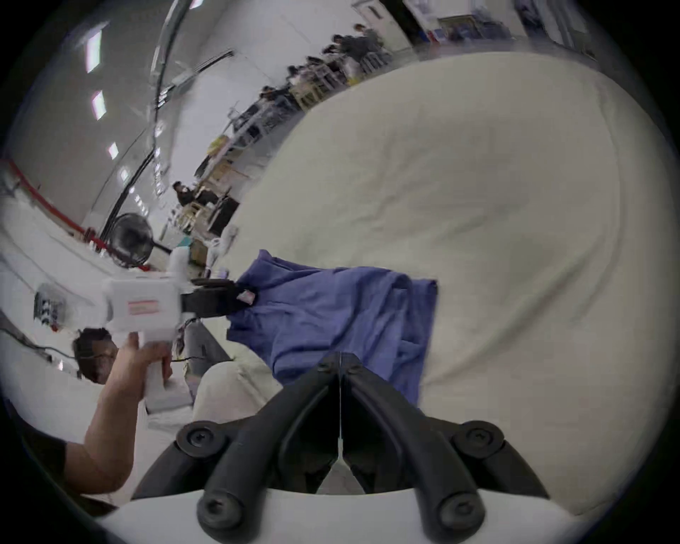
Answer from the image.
- the surface at 424,261 distance from viewpoint (millimetres): 243
- the surface at 463,244 camera distance (millimetres): 219
- line length the surface at 463,244 to the surface at 334,330 (millimetres): 192
- more distant of the surface at 465,115 / the surface at 334,314: surface at 465,115
- distance the surface at 334,314 to the surface at 465,115 (millimetres): 480
- 3D distance between the surface at 208,192 and the surface at 360,94 (millimetres): 4204
